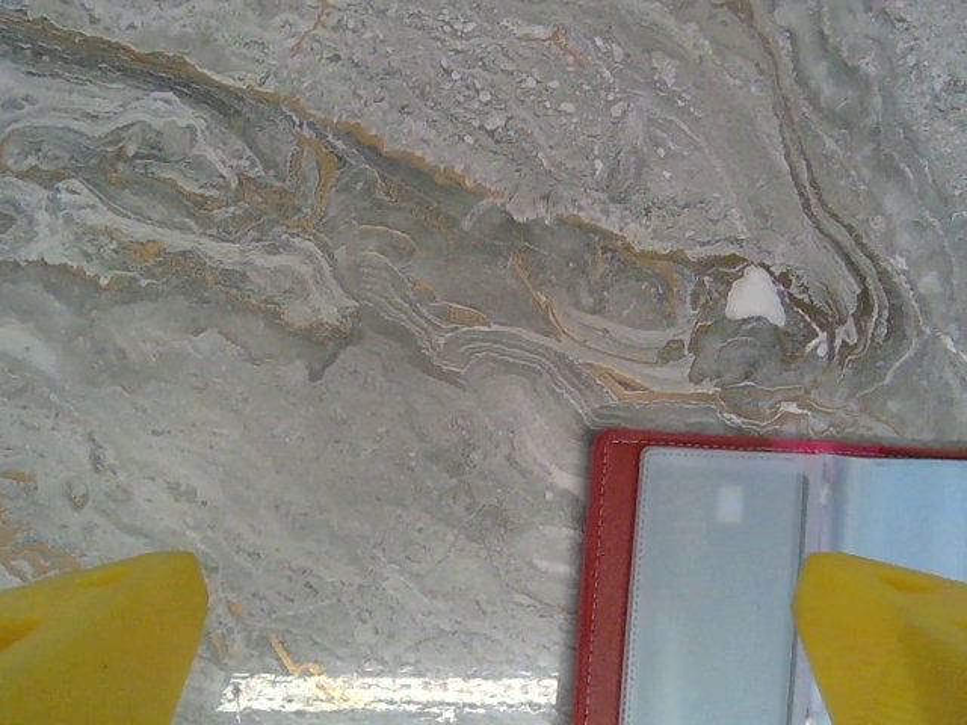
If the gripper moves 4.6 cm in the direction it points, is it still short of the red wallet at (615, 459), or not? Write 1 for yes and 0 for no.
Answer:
1
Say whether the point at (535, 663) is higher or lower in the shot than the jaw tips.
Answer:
lower
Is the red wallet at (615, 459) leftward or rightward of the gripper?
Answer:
right
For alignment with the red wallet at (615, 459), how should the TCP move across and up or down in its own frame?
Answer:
right by 3.3 cm / down by 2.5 cm
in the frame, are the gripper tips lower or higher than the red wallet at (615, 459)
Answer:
lower
